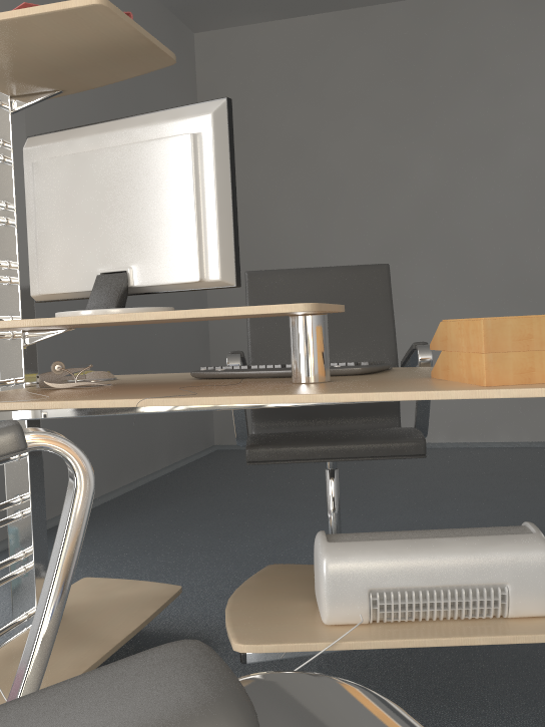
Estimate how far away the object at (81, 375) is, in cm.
209.6
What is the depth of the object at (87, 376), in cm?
238.3
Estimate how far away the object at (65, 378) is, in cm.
219.0
